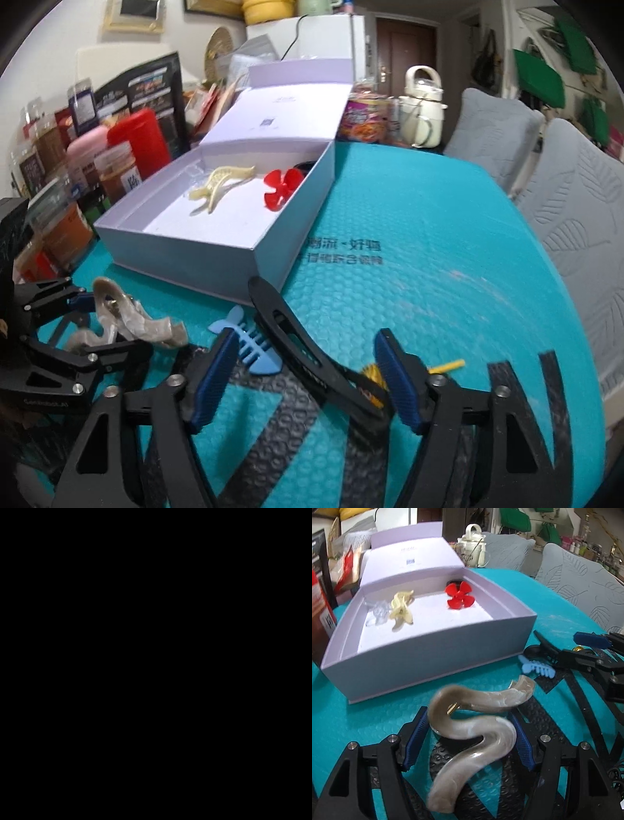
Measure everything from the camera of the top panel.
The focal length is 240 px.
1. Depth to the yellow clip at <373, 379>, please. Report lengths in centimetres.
approx. 11.1 cm
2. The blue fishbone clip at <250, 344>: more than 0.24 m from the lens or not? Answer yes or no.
no
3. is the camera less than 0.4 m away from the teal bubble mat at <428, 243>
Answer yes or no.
yes
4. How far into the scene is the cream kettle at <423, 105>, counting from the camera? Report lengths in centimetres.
approx. 35.4 cm
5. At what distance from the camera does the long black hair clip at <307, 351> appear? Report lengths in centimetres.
approx. 13.3 cm
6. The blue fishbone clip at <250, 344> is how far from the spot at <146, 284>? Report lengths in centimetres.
approx. 13.5 cm
